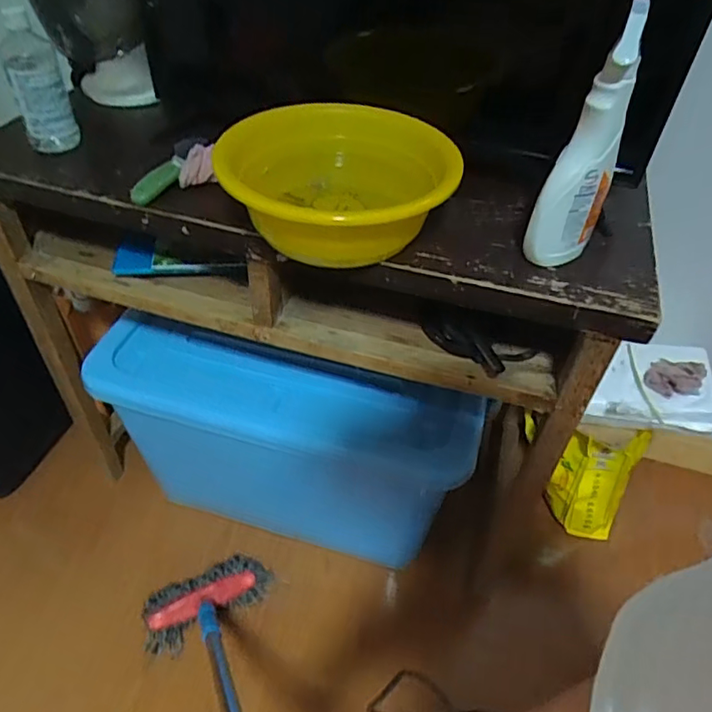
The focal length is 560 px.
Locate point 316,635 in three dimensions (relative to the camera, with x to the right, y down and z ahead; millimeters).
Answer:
(-80, 561, 1125)

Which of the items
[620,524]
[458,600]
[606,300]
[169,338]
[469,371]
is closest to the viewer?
[606,300]

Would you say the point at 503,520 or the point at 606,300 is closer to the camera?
the point at 606,300

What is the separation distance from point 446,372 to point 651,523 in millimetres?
1027

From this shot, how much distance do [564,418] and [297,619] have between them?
2.335 ft

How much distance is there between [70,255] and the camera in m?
0.945

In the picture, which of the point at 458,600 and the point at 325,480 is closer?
the point at 325,480

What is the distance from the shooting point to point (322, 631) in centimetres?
113.1

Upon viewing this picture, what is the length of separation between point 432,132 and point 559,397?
0.374 meters

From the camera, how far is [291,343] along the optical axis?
31.67 inches

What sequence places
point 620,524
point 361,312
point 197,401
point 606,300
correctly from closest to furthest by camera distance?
point 606,300 < point 361,312 < point 197,401 < point 620,524

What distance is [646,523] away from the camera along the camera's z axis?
4.763 feet

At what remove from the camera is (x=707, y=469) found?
4.488 ft

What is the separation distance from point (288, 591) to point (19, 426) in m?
0.702

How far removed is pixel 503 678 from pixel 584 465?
510 mm

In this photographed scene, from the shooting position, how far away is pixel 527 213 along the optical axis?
739 millimetres

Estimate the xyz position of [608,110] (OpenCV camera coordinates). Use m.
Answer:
(0.251, -0.245, 0.557)

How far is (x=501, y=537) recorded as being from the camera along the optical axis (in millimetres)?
1330

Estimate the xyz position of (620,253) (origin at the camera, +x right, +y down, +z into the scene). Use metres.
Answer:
(0.325, -0.125, 0.686)

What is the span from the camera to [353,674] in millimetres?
1108

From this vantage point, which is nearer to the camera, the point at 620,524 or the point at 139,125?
the point at 139,125

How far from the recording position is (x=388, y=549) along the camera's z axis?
116.2 centimetres

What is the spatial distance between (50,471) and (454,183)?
1204 mm
